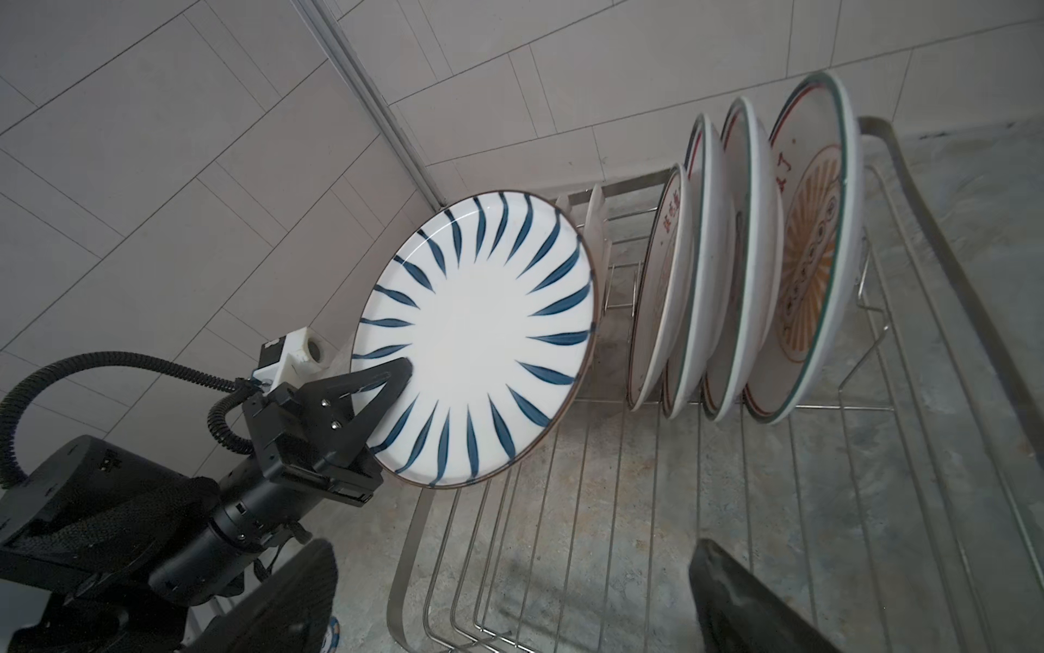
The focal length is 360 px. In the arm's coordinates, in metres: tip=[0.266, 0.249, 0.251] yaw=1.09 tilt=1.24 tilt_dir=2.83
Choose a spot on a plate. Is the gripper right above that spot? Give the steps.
Plate: pixel (480, 305)
Spot straight below the gripper: (658, 649)
Error right in the image ≈ -0.052 m
Error up in the image ≈ 0.190 m
Image right, in the arm's axes = (cos(yaw), sin(yaw)) = (cos(1.09), sin(1.09)) = (0.462, 0.887)
Image up, in the arm's axes = (-sin(yaw), cos(yaw)) = (-0.887, 0.462)
Move = error right × image right + error up × image up = -0.052 × (0.462, 0.887) + 0.190 × (-0.887, 0.462) = (-0.193, 0.042) m
Target = tip + move = (0.266, 0.249) + (-0.193, 0.042) = (0.073, 0.291) m
Length of the move = √((-0.193)² + 0.042²) = 0.198 m
Lined up (within 0.02 m)? 0.198 ≥ 0.02, so no
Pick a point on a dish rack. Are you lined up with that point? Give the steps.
Dish rack: pixel (871, 509)
Spot straight below the gripper: (658, 649)
Error right in the image ≈ 0.155 m
Error up in the image ≈ 0.063 m
Image right, in the arm's axes = (cos(yaw), sin(yaw)) = (cos(1.09), sin(1.09)) = (0.462, 0.887)
Image up, in the arm's axes = (-sin(yaw), cos(yaw)) = (-0.887, 0.462)
Move = error right × image right + error up × image up = 0.155 × (0.462, 0.887) + 0.063 × (-0.887, 0.462) = (0.016, 0.167) m
Target = tip + move = (0.266, 0.249) + (0.016, 0.167) = (0.282, 0.416) m
Length of the move = √(0.016² + 0.167²) = 0.168 m
Lined up (within 0.02 m)? 0.168 ≥ 0.02, so no
